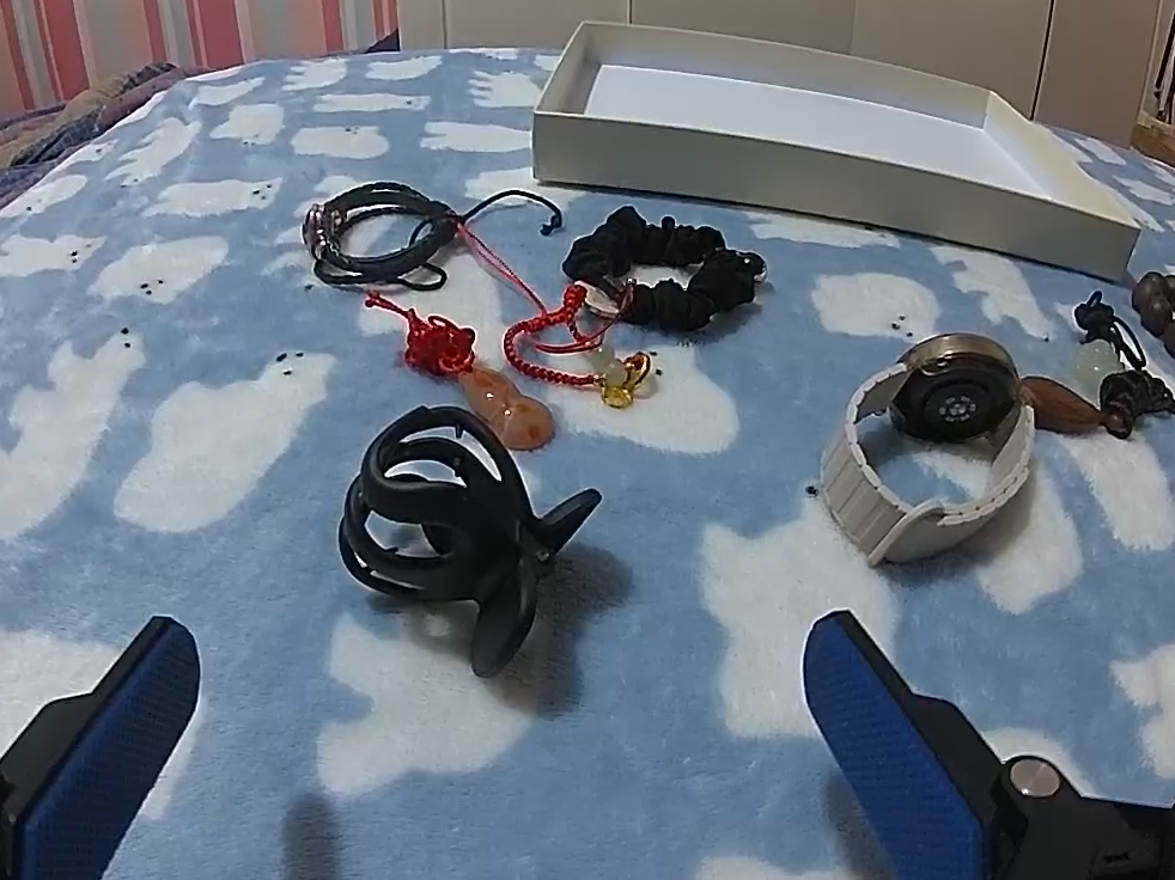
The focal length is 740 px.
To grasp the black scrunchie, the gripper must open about 0.068 m.
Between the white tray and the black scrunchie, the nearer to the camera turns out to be the black scrunchie.
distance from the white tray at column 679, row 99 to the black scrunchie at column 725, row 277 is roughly 0.256 m
